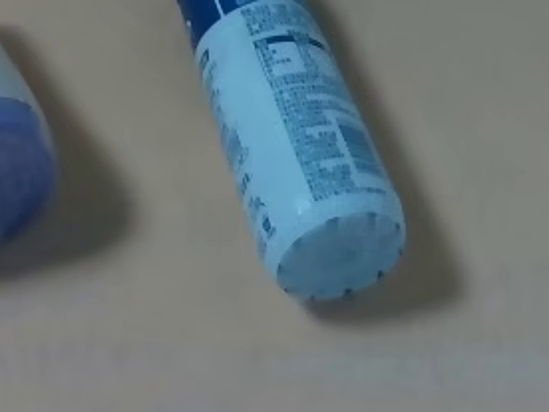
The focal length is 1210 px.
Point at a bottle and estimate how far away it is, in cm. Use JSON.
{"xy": [317, 194], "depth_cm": 39.4}
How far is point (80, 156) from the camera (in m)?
0.470
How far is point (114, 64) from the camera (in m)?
0.501
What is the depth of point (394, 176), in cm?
46.6
